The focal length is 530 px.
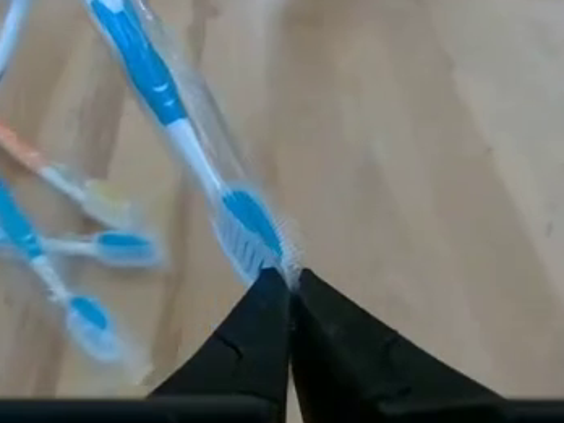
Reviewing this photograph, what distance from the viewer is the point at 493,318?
0.854 feet

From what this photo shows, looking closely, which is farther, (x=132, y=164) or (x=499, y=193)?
(x=499, y=193)

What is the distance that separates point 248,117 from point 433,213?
0.126 m

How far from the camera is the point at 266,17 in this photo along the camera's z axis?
425 millimetres

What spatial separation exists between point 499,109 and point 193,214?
24.0 centimetres

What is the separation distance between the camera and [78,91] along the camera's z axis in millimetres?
323

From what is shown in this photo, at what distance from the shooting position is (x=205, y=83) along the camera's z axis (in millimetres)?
351

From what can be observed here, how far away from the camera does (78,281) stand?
233 millimetres

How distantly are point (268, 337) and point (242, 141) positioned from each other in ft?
0.822

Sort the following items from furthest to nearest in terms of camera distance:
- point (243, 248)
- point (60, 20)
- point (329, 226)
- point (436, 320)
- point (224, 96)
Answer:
point (60, 20)
point (224, 96)
point (329, 226)
point (436, 320)
point (243, 248)

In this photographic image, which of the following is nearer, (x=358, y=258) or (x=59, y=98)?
(x=358, y=258)

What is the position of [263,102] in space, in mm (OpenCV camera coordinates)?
(-13, -72, 345)

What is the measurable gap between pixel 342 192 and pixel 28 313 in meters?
0.175

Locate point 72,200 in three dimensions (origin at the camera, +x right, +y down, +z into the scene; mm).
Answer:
(-110, -6, 264)

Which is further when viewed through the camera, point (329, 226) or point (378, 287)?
point (329, 226)

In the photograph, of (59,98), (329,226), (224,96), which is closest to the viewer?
(329,226)

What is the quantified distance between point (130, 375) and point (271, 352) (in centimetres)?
16.1

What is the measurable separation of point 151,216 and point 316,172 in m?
0.101

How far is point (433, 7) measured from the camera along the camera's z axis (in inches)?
18.82

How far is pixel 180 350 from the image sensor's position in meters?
0.221

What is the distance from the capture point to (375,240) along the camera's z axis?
0.281 meters

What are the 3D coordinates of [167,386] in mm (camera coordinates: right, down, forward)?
(-13, 20, 60)

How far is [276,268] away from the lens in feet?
0.354
